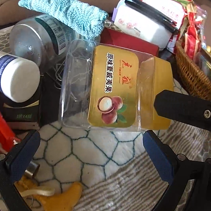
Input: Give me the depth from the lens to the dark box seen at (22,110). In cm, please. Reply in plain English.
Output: In camera coordinates, the dark box seen at (22,110) has a depth of 11.8 cm.
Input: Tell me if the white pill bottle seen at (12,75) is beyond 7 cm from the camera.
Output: Yep.
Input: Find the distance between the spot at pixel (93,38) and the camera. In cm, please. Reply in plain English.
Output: Judging by eye, the spot at pixel (93,38) is 13.2 cm from the camera.
